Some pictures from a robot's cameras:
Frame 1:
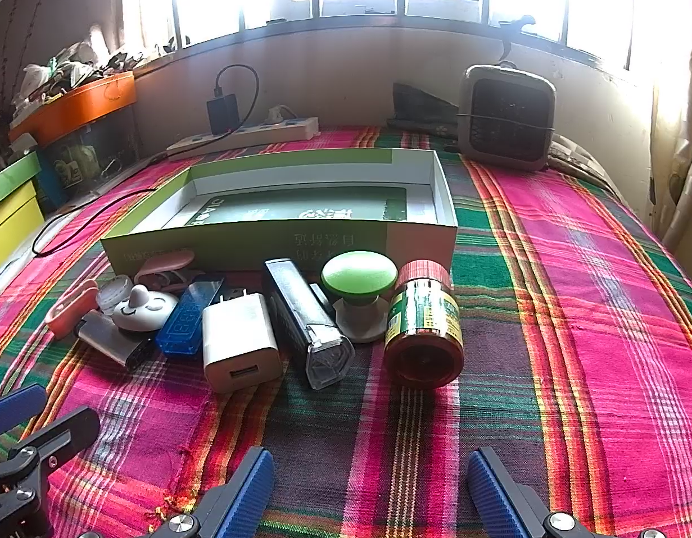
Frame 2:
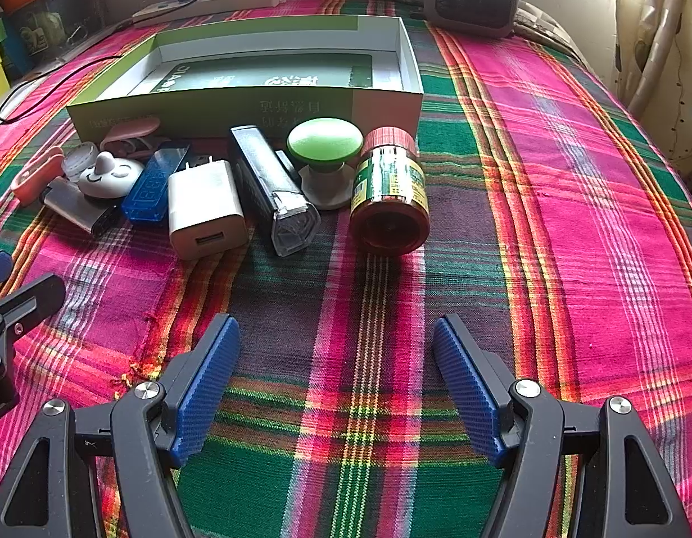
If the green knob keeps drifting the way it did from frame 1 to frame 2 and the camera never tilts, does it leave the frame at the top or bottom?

Top.

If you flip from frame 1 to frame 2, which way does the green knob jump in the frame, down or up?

Up.

